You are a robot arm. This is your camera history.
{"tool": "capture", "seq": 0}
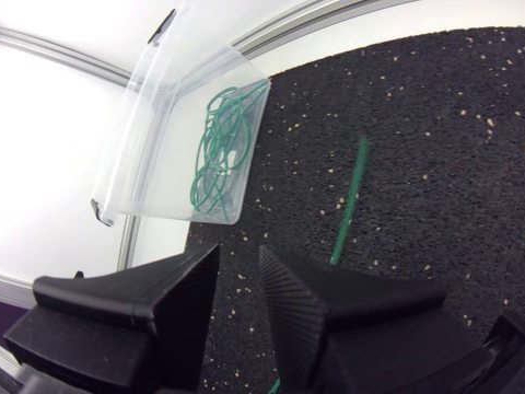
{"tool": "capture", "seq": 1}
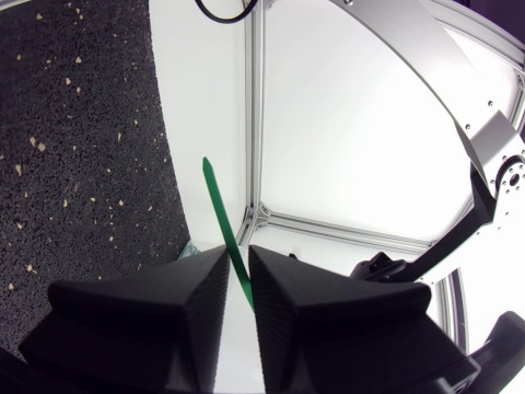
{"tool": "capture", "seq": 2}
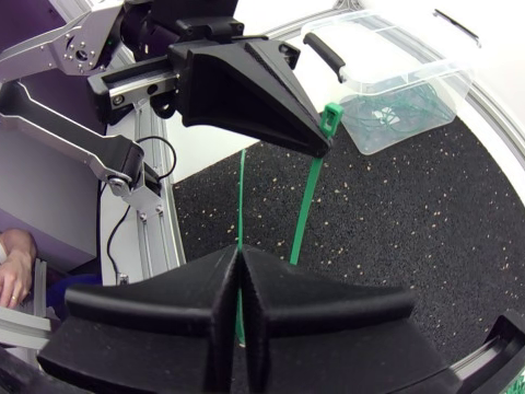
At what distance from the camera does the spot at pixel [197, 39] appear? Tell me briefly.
12 cm, roughly.
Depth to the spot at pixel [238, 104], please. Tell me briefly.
13 cm or so.
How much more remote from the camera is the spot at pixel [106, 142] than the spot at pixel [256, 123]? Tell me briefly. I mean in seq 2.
Close to 18 cm.
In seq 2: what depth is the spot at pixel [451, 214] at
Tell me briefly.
About 31 cm.
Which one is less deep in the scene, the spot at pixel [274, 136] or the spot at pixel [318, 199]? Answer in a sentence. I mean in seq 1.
The spot at pixel [274, 136] is closest.
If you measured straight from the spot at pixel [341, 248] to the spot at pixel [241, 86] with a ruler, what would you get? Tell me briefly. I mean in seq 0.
Just about 24 cm.
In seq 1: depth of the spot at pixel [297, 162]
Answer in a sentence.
I'd estimate 72 cm.
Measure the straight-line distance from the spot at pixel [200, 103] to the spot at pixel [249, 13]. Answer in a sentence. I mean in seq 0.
My estimate is 25 cm.
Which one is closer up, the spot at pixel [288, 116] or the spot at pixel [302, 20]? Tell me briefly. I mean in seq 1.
The spot at pixel [302, 20].
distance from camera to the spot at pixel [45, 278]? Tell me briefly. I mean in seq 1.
Roughly 13 cm.
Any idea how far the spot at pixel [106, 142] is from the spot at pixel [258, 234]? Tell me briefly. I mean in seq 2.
28 cm
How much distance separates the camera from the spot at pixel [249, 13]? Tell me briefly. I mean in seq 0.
Looks like 36 cm.
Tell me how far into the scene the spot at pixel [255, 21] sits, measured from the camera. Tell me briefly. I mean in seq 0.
Maybe 38 cm.
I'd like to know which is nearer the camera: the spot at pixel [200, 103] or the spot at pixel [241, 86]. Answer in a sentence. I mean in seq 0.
The spot at pixel [200, 103] is nearer the lens.
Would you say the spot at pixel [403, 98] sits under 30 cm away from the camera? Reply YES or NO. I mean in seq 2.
NO
